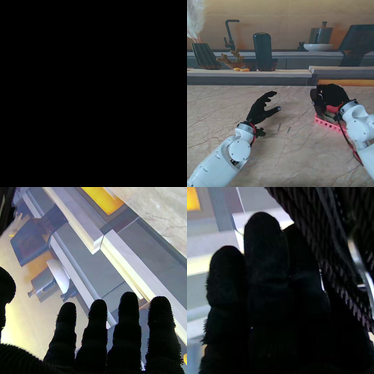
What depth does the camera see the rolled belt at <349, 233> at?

It's roughly 7.3 cm from the lens.

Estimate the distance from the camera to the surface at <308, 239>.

Approximately 8.2 cm.

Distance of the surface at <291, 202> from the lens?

Roughly 7.9 cm.

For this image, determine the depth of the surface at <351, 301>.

Maybe 8.7 cm.

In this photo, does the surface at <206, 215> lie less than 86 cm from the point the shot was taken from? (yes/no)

yes

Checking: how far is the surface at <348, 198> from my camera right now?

Roughly 6.6 cm from the viewpoint.

